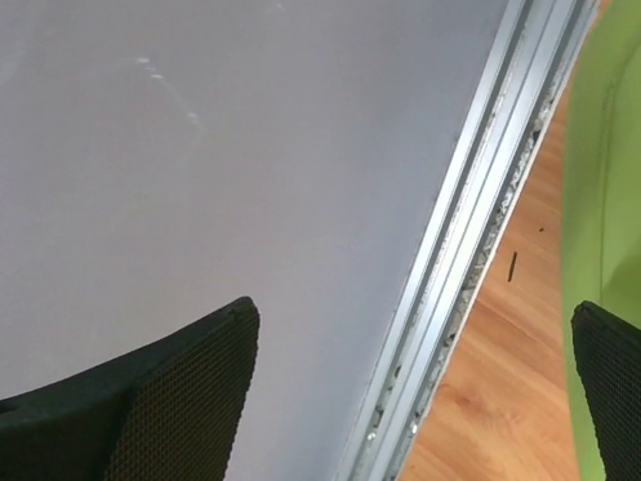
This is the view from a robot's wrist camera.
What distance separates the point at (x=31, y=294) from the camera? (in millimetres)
around 189 mm

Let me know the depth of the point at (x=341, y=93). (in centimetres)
around 23.5 cm

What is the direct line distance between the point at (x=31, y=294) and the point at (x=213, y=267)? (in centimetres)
around 6.8 cm

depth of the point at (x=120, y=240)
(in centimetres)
around 20.1 cm

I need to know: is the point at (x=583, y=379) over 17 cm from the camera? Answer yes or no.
no

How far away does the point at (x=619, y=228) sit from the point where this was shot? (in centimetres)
around 16.6 cm

